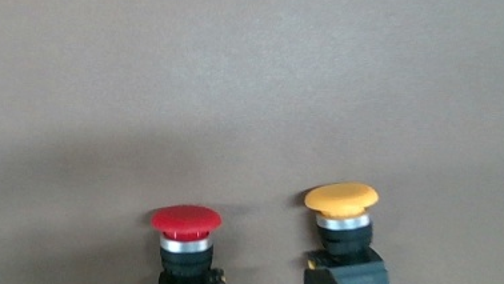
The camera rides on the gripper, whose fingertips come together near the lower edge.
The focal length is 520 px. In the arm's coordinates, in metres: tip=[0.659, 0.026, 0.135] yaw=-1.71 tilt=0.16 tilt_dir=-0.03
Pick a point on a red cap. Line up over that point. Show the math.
Red cap: at (184, 223)
Spot straight below the gripper: (168, 207)
Error right in the picture ≈ 0.009 m
Error up in the picture ≈ -0.006 m
Picture right, in the arm's axes = (cos(yaw), sin(yaw)) = (cos(-1.71), sin(-1.71)) = (-0.139, -0.990)
Picture up, in the arm's axes = (-sin(yaw), cos(yaw)) = (0.990, -0.139)
Move = error right × picture right + error up × picture up = 0.009 × (-0.139, -0.990) + (-0.006) × (0.990, -0.139) = (-0.007, -0.008) m
New position = tip + move = (0.659, 0.026) + (-0.007, -0.008) = (0.652, 0.018) m
Distance to move = √((-0.007)² + (-0.008)²) = 0.011 m
Lined up to begin with (within 0.02 m)? 0.011 < 0.02, so yes
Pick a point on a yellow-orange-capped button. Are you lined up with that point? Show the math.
Yellow-orange-capped button: at (340, 199)
Spot straight below the gripper: (168, 207)
Error right in the picture ≈ 0.092 m
Error up in the picture ≈ 0.005 m
Picture right, in the arm's axes = (cos(yaw), sin(yaw)) = (cos(-1.71), sin(-1.71)) = (-0.139, -0.990)
Picture up, in the arm's axes = (-sin(yaw), cos(yaw)) = (0.990, -0.139)
Move = error right × picture right + error up × picture up = 0.092 × (-0.139, -0.990) + 0.005 × (0.990, -0.139) = (-0.008, -0.092) m
New position = tip + move = (0.659, 0.026) + (-0.008, -0.092) = (0.651, -0.066) m
Distance to move = √((-0.008)² + (-0.092)²) = 0.092 m
Lined up (within 0.02 m)? 0.092 ≥ 0.02, so no
